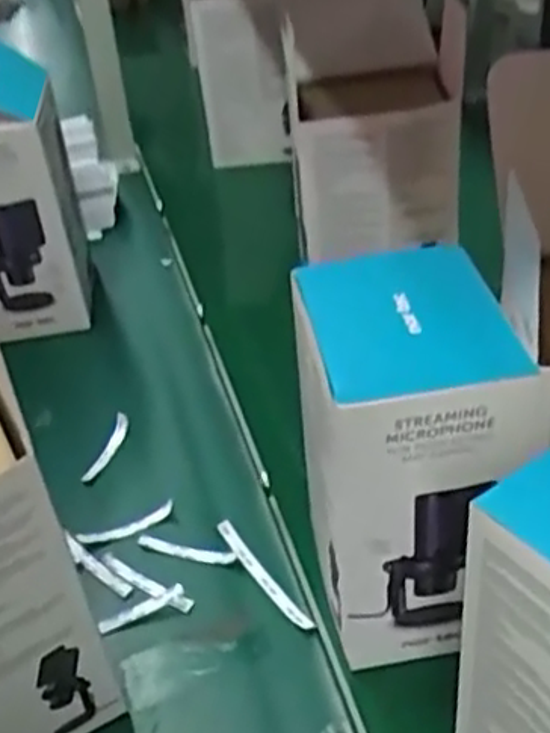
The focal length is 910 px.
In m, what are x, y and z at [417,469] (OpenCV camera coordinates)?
(0.082, 0.059, 0.522)

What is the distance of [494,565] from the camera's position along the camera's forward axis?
0.42m

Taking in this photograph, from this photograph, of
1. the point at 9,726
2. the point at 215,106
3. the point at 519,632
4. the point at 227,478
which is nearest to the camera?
the point at 519,632

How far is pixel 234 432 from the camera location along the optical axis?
2.744ft

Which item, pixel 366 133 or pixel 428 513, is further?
pixel 366 133

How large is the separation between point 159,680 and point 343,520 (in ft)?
0.60

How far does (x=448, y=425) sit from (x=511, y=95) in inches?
11.54

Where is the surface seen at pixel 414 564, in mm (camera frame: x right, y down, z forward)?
(87, 123, 569)

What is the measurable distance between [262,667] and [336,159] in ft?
1.53

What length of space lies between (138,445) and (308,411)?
0.33 metres

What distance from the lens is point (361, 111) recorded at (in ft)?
2.69

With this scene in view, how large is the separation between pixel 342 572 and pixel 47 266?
0.51m

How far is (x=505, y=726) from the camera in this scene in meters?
0.49

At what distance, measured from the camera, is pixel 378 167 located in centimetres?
83.8

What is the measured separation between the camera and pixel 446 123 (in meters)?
0.82

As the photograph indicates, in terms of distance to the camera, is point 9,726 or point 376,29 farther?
point 376,29

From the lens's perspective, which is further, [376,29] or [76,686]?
[376,29]

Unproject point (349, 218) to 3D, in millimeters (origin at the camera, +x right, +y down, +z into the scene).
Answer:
(73, -144, 892)

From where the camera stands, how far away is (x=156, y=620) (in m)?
0.66

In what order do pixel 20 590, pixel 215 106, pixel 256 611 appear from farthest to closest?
1. pixel 215 106
2. pixel 256 611
3. pixel 20 590

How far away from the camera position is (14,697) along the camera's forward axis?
1.764 ft

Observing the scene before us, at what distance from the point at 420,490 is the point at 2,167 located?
1.767ft

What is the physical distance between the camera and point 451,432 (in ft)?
1.67
